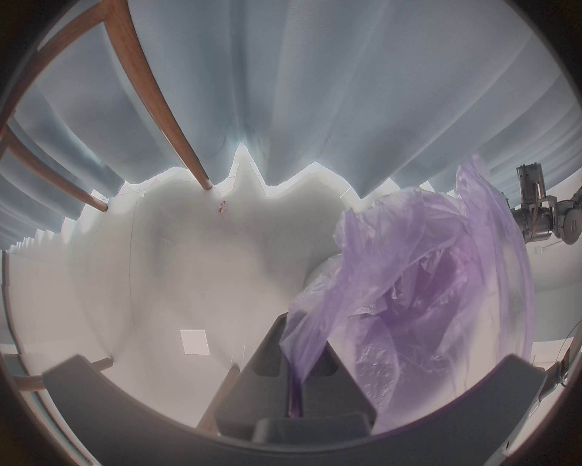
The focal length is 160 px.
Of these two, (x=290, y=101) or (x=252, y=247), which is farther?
(x=252, y=247)

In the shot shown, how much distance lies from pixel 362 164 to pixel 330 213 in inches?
5.36

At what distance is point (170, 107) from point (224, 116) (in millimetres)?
106

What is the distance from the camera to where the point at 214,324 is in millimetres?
274

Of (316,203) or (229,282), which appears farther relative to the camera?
(316,203)

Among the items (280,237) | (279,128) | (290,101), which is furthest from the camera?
(280,237)

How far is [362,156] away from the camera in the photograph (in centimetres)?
28.6

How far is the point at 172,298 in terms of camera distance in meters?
0.269

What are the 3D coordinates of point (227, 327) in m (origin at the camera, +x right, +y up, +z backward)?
(-0.129, -0.193, -0.278)

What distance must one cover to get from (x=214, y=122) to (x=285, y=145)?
0.120 m

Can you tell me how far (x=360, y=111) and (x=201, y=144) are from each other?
265mm

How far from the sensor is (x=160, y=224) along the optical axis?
29.2cm

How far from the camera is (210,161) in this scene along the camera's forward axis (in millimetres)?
248

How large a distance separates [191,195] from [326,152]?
32.7 centimetres

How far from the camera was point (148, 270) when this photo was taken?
0.874ft

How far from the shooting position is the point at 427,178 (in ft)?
1.039

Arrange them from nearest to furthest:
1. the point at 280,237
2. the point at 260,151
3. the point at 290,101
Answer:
the point at 290,101 → the point at 260,151 → the point at 280,237

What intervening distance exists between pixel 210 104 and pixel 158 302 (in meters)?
0.382

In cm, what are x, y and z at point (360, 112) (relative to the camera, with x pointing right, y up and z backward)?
(11.7, 20.4, -21.4)

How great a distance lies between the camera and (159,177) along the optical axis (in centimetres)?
31.3

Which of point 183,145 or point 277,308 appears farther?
point 277,308

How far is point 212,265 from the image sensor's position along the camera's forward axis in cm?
30.0

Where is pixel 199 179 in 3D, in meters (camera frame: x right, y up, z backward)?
(-0.179, 0.103, -0.271)
